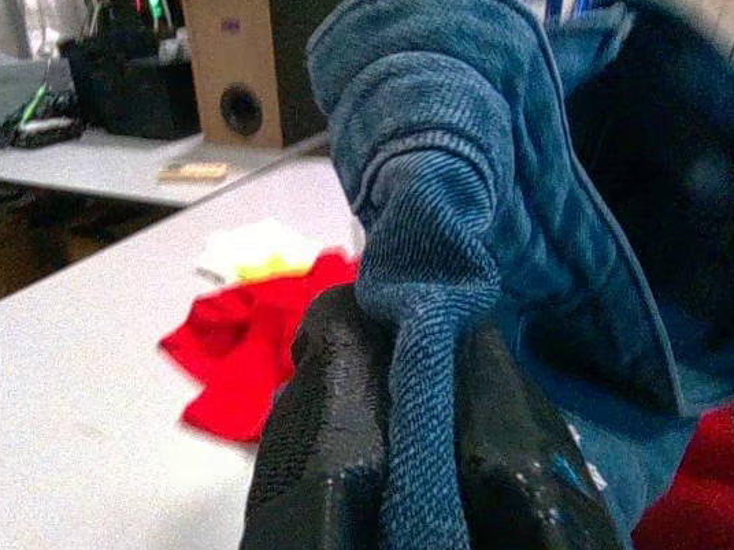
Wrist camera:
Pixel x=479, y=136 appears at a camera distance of 8.1 cm.
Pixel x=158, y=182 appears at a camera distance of 103.5 cm.
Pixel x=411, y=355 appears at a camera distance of 6.3 cm.
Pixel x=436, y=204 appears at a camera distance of 7.1 cm.
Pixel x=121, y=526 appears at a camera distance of 37.5 cm.
